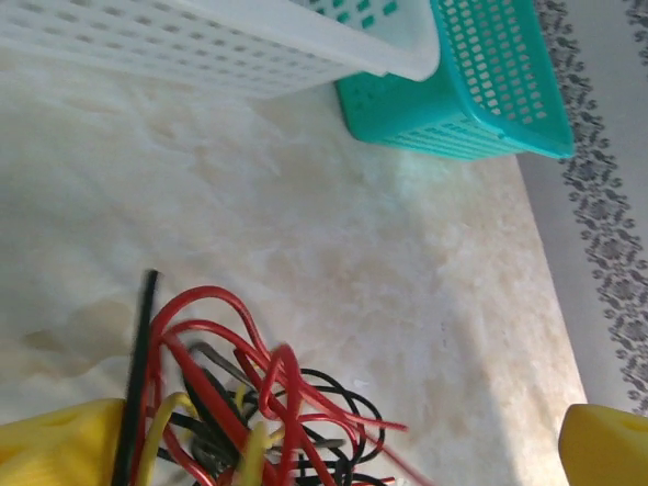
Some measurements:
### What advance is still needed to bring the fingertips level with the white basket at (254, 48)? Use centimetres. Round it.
Something like 14 centimetres.

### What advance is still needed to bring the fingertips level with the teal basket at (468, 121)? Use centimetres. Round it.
Something like 21 centimetres.

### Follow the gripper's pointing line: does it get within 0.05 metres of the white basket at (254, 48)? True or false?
False

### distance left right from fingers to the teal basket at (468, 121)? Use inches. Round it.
For the teal basket at (468, 121): 3 inches right.

